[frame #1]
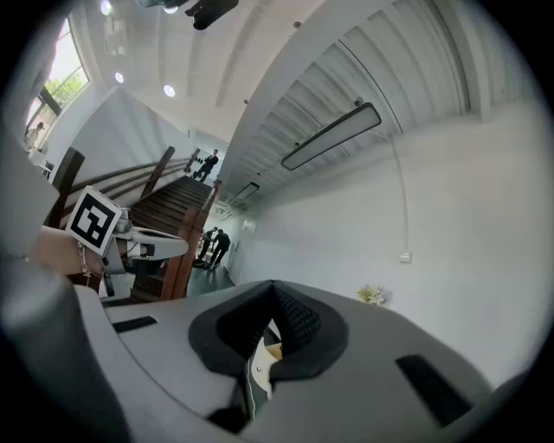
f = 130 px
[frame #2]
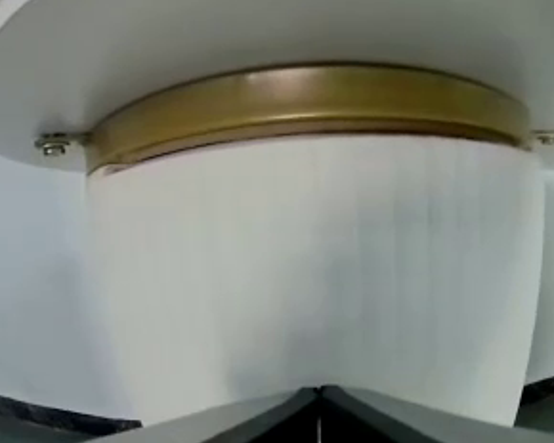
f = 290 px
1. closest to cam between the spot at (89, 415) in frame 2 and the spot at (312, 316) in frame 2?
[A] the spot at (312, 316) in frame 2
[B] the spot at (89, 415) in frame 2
A
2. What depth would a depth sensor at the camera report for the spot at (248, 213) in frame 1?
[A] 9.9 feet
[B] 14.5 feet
B
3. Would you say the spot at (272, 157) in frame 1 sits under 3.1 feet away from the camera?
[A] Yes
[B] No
B
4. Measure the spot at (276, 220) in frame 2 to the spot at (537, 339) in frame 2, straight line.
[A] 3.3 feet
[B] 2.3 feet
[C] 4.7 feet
A
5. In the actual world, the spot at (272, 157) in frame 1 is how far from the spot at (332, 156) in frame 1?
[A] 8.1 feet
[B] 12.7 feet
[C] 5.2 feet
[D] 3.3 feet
D
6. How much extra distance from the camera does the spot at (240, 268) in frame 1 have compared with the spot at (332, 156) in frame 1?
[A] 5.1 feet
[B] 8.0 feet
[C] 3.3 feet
A
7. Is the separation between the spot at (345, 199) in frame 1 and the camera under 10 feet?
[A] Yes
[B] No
A
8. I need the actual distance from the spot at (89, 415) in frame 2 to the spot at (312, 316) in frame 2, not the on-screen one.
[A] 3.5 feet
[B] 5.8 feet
A
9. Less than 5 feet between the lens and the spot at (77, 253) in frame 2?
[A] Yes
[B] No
A
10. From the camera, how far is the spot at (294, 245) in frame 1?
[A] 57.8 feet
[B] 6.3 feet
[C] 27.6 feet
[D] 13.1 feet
B
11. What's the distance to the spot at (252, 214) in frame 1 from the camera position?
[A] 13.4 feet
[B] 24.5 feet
A
